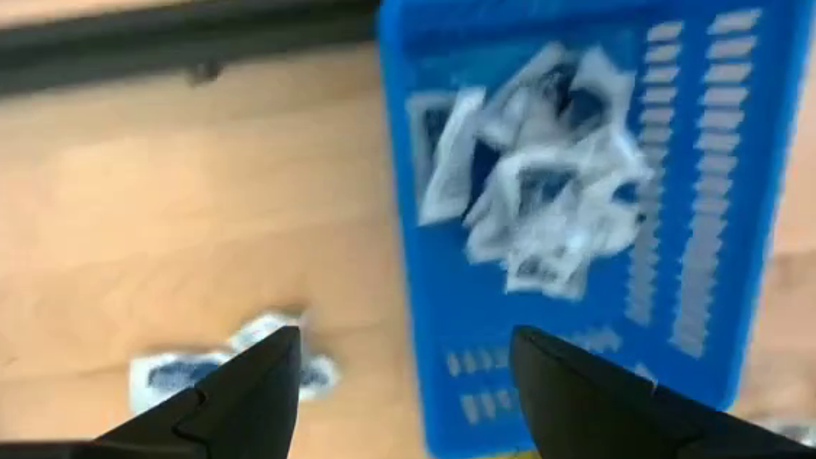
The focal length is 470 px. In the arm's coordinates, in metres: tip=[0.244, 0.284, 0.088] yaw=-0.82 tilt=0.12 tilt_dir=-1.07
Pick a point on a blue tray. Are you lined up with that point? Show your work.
Blue tray: at (705, 212)
Where the gripper would land: (361, 227)
Offset right in the picture ≈ 0.113 m
Offset up in the picture ≈ 0.015 m
Picture right, in the arm's axes = (cos(yaw), sin(yaw)) = (cos(-0.82), sin(-0.82)) = (0.682, -0.731)
Picture up, in the arm's axes = (-sin(yaw), cos(yaw)) = (0.731, 0.682)
Move = offset right × picture right + offset up × picture up = 0.113 × (0.682, -0.731) + 0.015 × (0.731, 0.682) = (0.088, -0.072) m
Goal = tip + move = (0.244, 0.284) + (0.088, -0.072) = (0.332, 0.212) m
Distance to move = √(0.088² + (-0.072)²) = 0.114 m
Lined up (within 0.02 m)? 0.114 ≥ 0.02, so no
